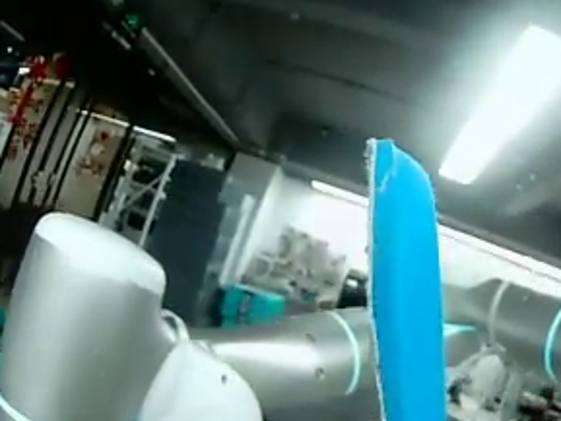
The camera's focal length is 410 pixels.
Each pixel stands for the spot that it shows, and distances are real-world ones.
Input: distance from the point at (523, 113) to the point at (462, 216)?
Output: 2.28m
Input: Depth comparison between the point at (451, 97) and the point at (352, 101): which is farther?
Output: the point at (352, 101)
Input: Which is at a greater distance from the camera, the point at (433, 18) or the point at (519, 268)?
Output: the point at (519, 268)
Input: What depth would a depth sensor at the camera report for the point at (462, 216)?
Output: 3.94m
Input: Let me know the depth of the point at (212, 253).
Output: 1.75m
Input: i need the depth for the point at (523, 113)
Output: 1.84m
